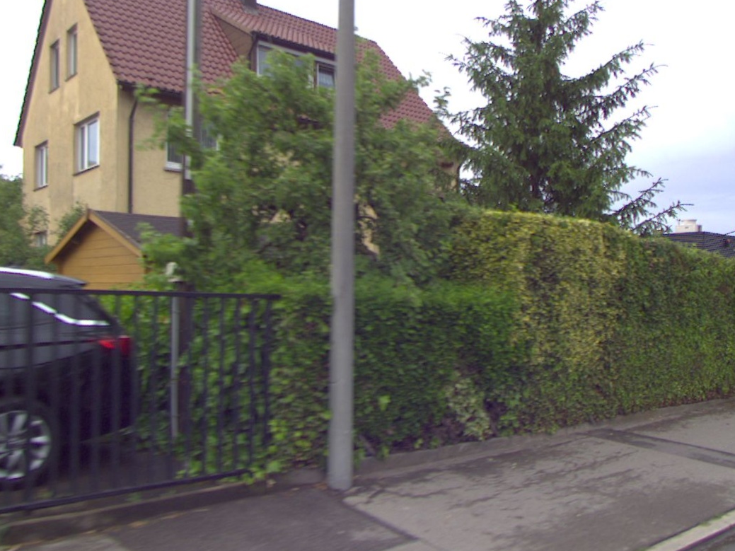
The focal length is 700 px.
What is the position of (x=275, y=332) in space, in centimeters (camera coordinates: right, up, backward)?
(-68, -41, -514)

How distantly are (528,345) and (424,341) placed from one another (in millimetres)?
1485

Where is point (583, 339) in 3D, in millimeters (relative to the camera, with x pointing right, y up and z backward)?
(2281, -656, -7431)

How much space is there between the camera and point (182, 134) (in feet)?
17.9

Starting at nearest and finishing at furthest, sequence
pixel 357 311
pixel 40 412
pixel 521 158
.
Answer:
pixel 40 412 < pixel 357 311 < pixel 521 158

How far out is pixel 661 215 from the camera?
12.1 metres

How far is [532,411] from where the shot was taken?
7.07 meters

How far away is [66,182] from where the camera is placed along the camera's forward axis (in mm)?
20334

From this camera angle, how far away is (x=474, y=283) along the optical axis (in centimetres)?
704

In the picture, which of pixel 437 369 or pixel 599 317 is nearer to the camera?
pixel 437 369

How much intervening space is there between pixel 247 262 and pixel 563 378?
344 cm

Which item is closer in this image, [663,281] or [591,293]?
[591,293]

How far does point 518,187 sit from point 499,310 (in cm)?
661

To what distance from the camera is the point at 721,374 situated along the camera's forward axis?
986 cm

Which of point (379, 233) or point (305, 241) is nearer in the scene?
point (305, 241)

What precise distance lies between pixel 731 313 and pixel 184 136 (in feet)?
26.2

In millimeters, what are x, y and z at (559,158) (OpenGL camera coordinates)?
(3276, 1924, -12170)

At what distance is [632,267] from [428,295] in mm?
3180

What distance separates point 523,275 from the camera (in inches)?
262

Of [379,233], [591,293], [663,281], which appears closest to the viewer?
[379,233]

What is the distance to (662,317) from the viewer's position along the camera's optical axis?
8.56 meters

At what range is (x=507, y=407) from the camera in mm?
6765

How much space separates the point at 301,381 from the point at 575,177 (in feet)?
28.9
